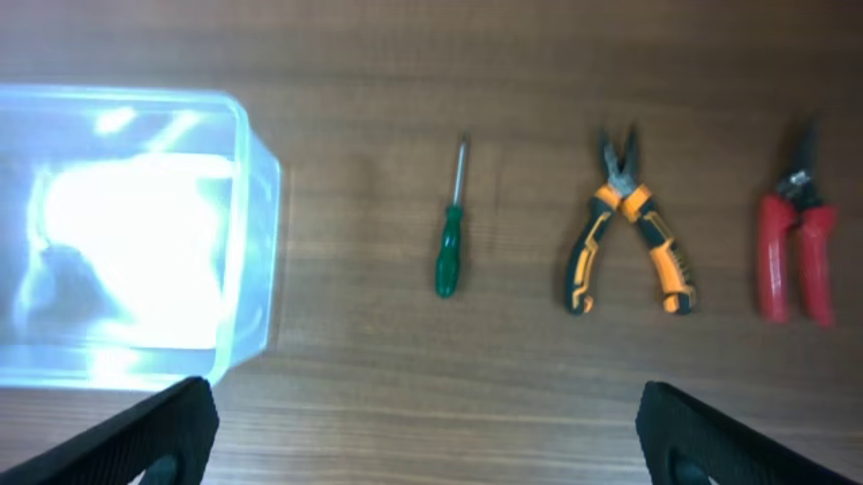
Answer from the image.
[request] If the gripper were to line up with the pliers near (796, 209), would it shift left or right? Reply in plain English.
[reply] Horizontally, the pliers near (796, 209) are offset from the gripper to the right.
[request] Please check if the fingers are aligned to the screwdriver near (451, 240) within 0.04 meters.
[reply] no
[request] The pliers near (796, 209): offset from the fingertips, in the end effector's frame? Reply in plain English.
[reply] In the gripper's frame, the offset from the fingertips to the pliers near (796, 209) is 0.290 meters right, 0.048 meters down and 0.252 meters forward.
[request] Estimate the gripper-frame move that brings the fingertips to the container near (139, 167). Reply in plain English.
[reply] In gripper coordinates, the offset from the fingertips to the container near (139, 167) is 0.250 meters left, 0.026 meters down and 0.292 meters forward.
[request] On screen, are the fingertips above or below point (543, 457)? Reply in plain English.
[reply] The fingertips appear above point (543, 457) in the photo.
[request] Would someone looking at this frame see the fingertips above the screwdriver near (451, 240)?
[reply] No.
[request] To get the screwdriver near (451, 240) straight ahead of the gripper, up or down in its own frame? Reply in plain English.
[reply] For pointing at the screwdriver near (451, 240), the required vertical shift in the end effector's frame is down.
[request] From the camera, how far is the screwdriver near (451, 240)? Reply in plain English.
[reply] From the viewpoint of this photo, the screwdriver near (451, 240) is 0.344 meters away.
